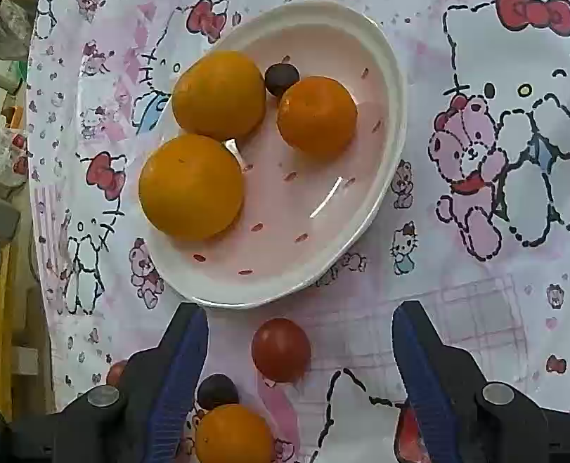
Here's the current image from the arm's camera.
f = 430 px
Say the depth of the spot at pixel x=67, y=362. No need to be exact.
0.31 meters

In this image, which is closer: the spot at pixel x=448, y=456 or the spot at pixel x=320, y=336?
the spot at pixel x=448, y=456

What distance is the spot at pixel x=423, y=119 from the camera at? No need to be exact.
0.21 meters

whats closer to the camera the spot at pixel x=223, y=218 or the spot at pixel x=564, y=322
the spot at pixel x=564, y=322

